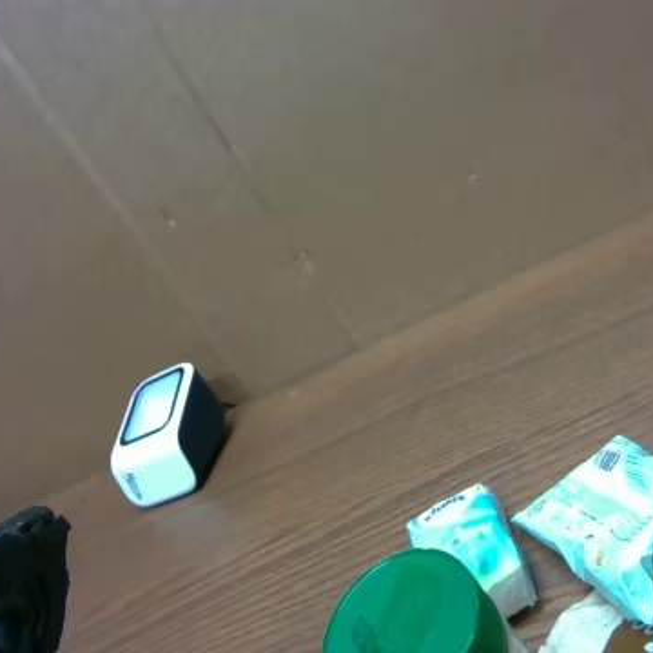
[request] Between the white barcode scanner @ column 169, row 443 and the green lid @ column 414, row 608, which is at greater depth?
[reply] The white barcode scanner is the more distant one.
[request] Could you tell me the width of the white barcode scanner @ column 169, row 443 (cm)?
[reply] Somewhere near 12.1 centimeters.
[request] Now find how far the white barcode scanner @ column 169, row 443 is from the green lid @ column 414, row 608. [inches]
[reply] It comes to 15.7 inches.
